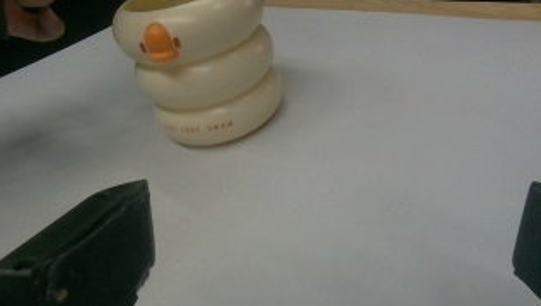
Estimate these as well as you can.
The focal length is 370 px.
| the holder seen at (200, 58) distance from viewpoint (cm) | 24 |
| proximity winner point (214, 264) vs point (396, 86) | point (214, 264) |
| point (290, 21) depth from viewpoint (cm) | 46 |
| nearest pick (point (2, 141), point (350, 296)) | point (350, 296) |
